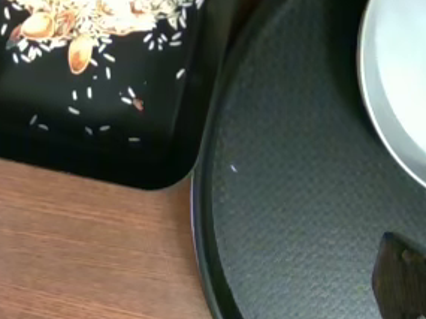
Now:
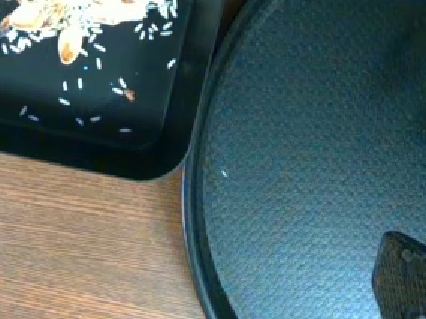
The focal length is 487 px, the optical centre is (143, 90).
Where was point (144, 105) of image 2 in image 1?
[152, 115]
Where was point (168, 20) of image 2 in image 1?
[177, 30]
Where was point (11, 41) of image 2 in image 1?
[21, 50]
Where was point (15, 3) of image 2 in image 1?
[26, 13]
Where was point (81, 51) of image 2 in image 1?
[91, 61]
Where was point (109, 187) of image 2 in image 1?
[118, 196]
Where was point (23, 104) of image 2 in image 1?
[33, 112]
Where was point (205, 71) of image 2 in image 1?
[214, 81]
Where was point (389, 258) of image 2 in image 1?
on the gripper
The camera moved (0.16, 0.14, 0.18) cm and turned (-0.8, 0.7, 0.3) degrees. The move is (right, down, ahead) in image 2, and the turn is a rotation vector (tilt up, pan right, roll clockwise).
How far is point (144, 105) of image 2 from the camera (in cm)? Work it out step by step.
Match in image 1: (152, 115)
Lens distortion: small
With the camera's turn undone = (152, 115) rotated by (0.8, -0.7, -0.3) degrees = (146, 108)
Parallax in y = 108 - 105 = 3 px, too small to triangulate
Estimated depth ~ 28.3 cm
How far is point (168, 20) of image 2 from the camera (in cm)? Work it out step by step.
Match in image 1: (177, 30)
Lens distortion: small
With the camera's turn undone = (177, 30) rotated by (0.8, -0.7, -0.3) degrees = (171, 23)
Parallax in x = 171 - 168 = 3 px, too small to triangulate
Estimated depth ~ 28.1 cm
